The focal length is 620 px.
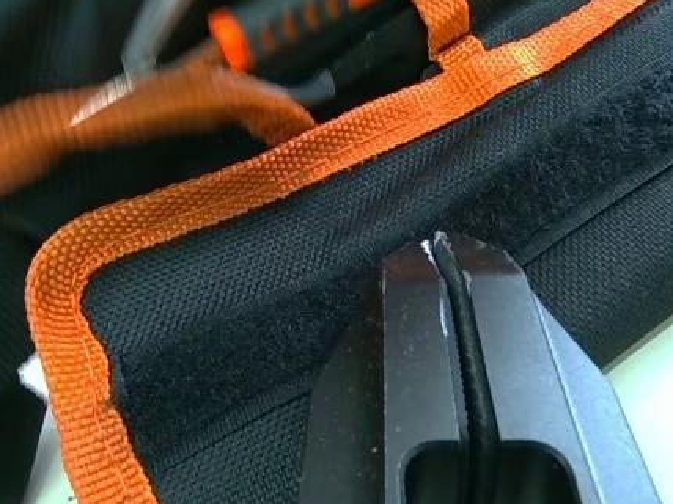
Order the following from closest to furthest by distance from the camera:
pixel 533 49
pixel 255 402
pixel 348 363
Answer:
1. pixel 348 363
2. pixel 255 402
3. pixel 533 49

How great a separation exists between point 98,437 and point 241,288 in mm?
30

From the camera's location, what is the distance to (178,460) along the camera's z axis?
9.3 cm

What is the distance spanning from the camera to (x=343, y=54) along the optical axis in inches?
4.71

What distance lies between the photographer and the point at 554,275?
0.10 meters

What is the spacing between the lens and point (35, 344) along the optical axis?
0.339 ft

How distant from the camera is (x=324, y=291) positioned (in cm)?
10.3

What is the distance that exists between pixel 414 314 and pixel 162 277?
2.11 inches

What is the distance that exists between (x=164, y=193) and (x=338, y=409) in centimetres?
6.1

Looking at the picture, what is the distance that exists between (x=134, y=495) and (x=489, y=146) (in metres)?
0.08

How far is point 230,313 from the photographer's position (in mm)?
100

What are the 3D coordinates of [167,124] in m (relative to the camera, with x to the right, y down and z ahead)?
(-0.029, -0.022, 0.106)

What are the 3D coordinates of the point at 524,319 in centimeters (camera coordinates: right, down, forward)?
(2.1, 0.7, 6.8)

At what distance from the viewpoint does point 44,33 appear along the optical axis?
0.10 metres

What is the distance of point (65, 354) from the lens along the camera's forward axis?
10.0cm

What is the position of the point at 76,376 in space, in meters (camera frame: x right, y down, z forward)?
(-0.040, 0.019, 0.099)

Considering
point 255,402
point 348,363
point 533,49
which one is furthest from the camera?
point 533,49

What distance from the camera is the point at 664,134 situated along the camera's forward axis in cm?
10.9

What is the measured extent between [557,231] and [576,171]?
0.01 metres

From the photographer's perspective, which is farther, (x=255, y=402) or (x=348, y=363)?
(x=255, y=402)

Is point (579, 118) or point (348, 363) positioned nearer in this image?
point (348, 363)

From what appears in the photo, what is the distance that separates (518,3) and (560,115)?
1.27 inches

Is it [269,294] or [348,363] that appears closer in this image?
[348,363]
